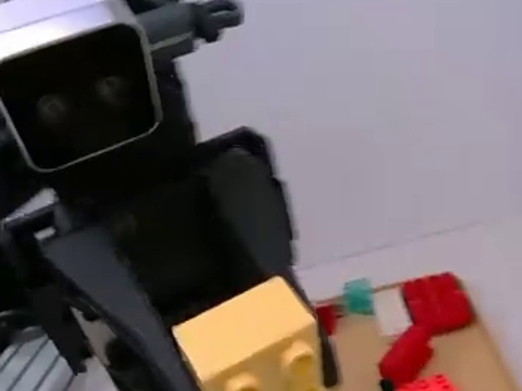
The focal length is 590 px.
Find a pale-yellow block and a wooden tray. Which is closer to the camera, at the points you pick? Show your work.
Pale-yellow block: pixel (251, 348), depth ≈ 14.6 cm
Wooden tray: pixel (469, 358), depth ≈ 54.7 cm
Compare the depths: 14.6 < 54.7
Closer: pale-yellow block
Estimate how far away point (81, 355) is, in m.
0.224
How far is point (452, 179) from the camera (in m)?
0.782
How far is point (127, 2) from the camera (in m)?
0.171
